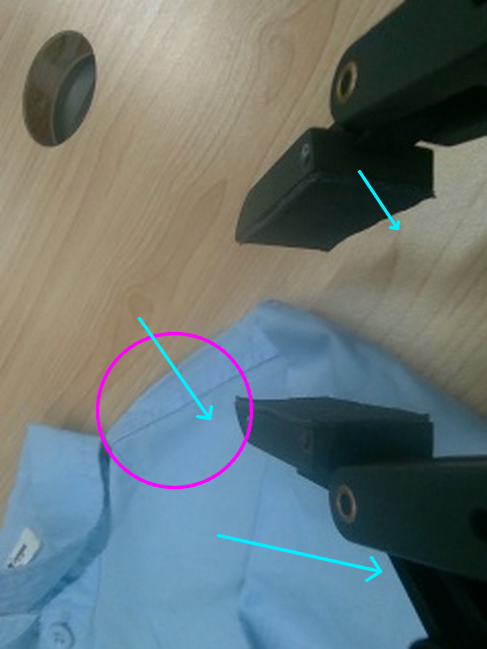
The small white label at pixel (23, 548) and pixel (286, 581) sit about 13 centimetres from each other.
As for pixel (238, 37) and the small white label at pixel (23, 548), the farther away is the small white label at pixel (23, 548).
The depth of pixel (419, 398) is 11 centimetres.
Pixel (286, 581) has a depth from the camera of 13 centimetres.
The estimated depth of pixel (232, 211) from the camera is 16 centimetres.
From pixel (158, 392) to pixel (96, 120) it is 12 centimetres.
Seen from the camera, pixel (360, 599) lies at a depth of 12 centimetres.
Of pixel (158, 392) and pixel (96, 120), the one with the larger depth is pixel (96, 120).
